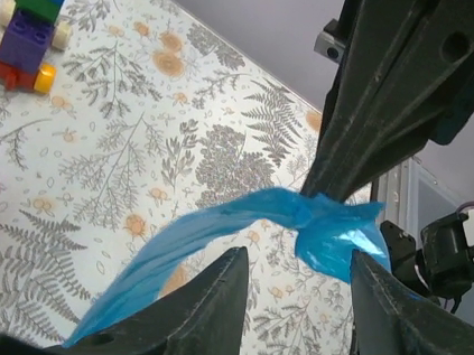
Moving the gripper left: does that take it away from the multicoloured toy-brick car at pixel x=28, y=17? Write 1 for yes and 0 for no.
0
gripper goes 100 millimetres forward, fingertips short of the multicoloured toy-brick car? Write 1 for yes and 0 for no.
1
